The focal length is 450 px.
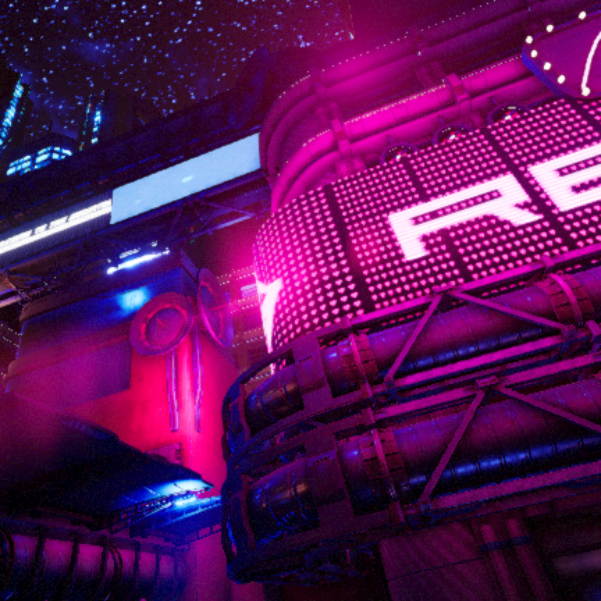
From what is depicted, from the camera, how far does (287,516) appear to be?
33.7 ft

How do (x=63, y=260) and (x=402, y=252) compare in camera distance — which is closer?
(x=402, y=252)

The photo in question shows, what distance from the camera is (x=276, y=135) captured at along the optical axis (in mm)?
23126

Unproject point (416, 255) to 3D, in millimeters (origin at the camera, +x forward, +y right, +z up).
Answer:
(13957, 3526, 1415)

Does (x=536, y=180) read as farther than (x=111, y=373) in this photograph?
No

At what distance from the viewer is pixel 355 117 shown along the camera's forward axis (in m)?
19.4

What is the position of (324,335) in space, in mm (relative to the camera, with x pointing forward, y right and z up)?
(11828, 601, -917)

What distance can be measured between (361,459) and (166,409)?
17.0m

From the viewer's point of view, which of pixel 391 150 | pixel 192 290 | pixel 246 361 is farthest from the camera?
pixel 246 361

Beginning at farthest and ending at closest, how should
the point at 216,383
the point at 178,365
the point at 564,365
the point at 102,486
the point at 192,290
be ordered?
1. the point at 192,290
2. the point at 216,383
3. the point at 178,365
4. the point at 102,486
5. the point at 564,365

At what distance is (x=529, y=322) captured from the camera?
34.2 ft

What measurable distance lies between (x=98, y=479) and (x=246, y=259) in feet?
201

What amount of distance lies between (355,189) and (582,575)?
12371mm

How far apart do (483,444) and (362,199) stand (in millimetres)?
9278

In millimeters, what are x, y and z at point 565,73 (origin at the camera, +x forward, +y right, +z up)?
(16293, 9337, 8100)

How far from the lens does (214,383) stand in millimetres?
28594

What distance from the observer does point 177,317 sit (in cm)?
2565

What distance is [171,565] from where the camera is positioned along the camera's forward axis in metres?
18.8

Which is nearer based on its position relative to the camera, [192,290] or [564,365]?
[564,365]

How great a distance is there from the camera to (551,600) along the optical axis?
34.0ft

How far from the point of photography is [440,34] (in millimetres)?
21242

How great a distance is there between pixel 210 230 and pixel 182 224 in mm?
2080

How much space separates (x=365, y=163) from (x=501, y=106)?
556 cm
